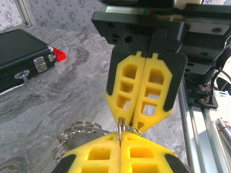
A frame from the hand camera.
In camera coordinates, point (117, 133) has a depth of 8.6 centimetres.
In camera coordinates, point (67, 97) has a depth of 35.0 centimetres.
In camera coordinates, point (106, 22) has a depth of 10.8 centimetres.
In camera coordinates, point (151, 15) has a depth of 9.8 centimetres.
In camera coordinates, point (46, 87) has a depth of 36.9 centimetres.
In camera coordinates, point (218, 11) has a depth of 8.6 centimetres.
